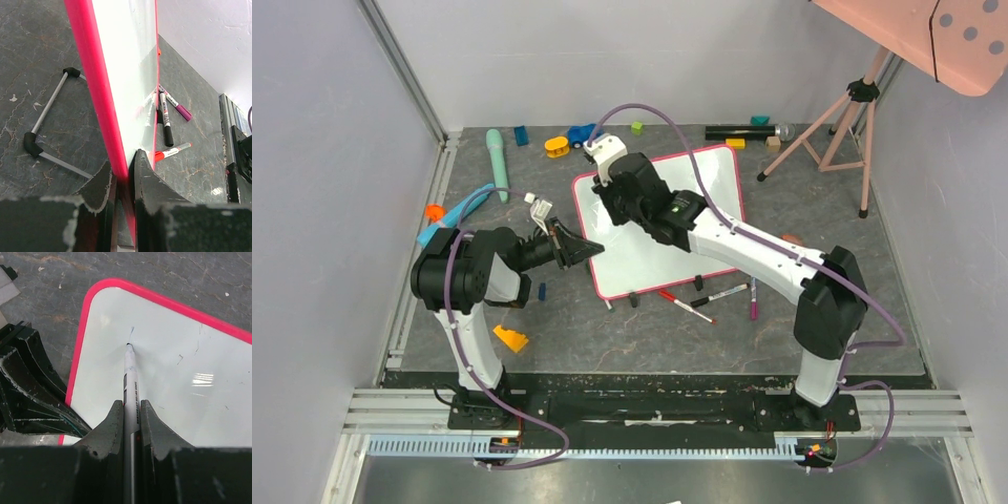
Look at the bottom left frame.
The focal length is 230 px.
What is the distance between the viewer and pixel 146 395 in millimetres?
195

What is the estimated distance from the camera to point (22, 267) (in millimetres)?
394

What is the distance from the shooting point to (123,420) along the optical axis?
4.41 inches

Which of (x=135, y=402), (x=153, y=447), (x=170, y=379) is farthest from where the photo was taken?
(x=170, y=379)

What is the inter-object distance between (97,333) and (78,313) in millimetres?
217

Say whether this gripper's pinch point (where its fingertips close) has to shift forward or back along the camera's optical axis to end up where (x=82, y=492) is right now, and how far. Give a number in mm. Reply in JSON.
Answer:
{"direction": "back", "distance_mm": 108}

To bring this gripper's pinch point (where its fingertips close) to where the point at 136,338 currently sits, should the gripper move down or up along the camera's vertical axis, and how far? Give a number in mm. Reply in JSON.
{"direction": "up", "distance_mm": 48}

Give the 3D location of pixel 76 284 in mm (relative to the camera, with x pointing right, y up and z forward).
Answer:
(-83, 159, 389)

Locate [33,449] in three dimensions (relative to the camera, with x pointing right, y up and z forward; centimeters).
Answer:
(-1.4, -1.1, 3.5)

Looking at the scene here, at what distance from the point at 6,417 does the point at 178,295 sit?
0.319m

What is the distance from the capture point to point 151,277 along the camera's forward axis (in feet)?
1.288

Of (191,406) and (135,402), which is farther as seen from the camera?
(191,406)

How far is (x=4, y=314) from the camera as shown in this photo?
379 millimetres

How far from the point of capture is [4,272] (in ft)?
0.553

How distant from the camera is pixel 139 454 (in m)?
0.100

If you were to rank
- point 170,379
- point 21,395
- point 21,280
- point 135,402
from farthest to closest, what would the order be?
1. point 21,280
2. point 21,395
3. point 170,379
4. point 135,402

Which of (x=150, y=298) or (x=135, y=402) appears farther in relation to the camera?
(x=150, y=298)

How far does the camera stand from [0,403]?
0.679 ft

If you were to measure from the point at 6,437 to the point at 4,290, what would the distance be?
254 mm

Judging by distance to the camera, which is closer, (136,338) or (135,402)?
(135,402)

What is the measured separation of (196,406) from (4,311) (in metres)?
0.349

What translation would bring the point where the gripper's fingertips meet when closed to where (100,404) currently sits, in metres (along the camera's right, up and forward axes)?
(-0.029, -0.008, 0.071)

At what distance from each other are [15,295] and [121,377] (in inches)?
4.03

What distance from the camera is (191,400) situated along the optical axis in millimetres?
180

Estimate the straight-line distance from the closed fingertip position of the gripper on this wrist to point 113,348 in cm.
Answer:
5.7

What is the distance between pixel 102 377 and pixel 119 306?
6.6cm

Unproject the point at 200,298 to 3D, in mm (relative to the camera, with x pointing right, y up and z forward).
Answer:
(130, 138, 386)
